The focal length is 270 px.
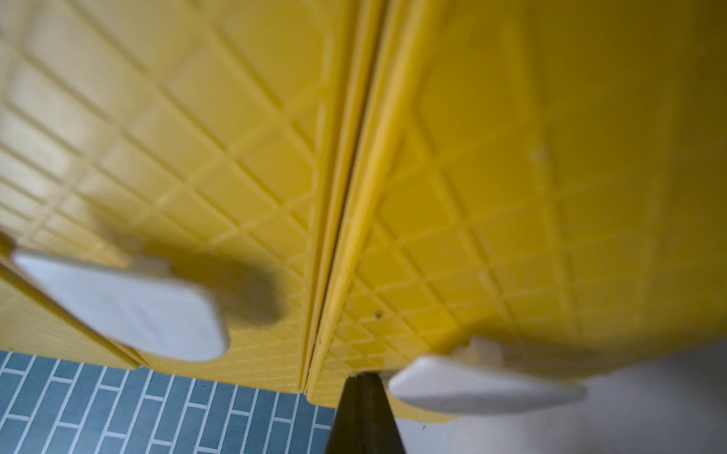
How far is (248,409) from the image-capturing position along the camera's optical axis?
53.1cm

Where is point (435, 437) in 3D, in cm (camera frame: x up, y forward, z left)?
(-10.7, 14.9, -3.9)

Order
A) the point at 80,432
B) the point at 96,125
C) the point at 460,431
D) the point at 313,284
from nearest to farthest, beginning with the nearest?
the point at 96,125 < the point at 313,284 < the point at 460,431 < the point at 80,432

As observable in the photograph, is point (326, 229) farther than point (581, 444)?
No

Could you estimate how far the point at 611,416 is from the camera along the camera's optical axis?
0.227 ft

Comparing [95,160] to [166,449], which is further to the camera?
[166,449]

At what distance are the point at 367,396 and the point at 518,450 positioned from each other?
59 millimetres

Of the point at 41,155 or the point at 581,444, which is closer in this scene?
the point at 41,155

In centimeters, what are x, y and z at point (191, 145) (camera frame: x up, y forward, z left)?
(1.1, 4.1, 2.6)

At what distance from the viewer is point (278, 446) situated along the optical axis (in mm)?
521

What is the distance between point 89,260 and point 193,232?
0.032 m

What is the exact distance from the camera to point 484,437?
0.112 meters

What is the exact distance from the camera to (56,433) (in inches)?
18.72

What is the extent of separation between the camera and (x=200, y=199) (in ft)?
0.150

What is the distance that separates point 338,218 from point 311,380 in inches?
3.44

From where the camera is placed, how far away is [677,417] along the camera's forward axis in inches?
2.27

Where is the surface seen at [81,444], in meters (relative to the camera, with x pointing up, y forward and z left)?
(-0.365, 0.476, 0.511)

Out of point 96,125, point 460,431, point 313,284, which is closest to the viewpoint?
point 96,125

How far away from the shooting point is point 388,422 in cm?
7.2

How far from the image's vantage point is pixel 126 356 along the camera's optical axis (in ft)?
0.392

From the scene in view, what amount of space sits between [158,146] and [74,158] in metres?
0.015

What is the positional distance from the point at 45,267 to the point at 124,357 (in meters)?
0.099

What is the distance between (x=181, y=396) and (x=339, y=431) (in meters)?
0.627
